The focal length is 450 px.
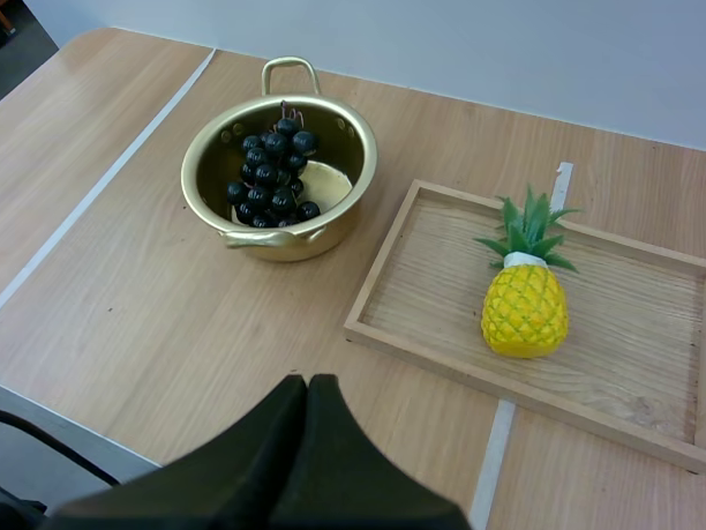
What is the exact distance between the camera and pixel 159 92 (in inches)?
21.47

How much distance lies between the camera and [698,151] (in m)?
0.430

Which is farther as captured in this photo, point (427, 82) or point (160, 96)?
point (160, 96)

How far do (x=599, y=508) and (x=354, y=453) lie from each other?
0.294 metres

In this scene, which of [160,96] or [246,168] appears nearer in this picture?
[246,168]

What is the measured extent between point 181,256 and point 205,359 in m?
0.108

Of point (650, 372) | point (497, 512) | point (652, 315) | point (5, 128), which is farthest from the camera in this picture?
point (5, 128)

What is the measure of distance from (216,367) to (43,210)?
0.889 ft

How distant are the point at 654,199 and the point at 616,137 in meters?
0.081

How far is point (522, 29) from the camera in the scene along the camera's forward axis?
40.9cm

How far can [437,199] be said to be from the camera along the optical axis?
1.340 ft

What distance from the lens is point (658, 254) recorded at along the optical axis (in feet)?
1.157

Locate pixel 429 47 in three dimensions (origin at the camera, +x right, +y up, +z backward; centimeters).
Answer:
(7.9, 22.4, -46.2)

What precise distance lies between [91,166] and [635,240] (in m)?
0.538

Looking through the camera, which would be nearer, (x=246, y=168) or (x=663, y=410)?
(x=663, y=410)

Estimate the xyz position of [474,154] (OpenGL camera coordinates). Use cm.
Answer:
(12.3, 11.2, -45.3)

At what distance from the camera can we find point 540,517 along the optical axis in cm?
28.5

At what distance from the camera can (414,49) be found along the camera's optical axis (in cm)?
47.0

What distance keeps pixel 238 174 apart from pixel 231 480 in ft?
1.300

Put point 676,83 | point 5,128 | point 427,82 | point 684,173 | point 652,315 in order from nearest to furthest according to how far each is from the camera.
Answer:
point 652,315, point 676,83, point 684,173, point 427,82, point 5,128

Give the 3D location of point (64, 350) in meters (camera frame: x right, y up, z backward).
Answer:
(-0.244, -0.072, -0.376)

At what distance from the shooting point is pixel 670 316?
33.9 cm

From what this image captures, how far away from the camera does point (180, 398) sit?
0.347 meters
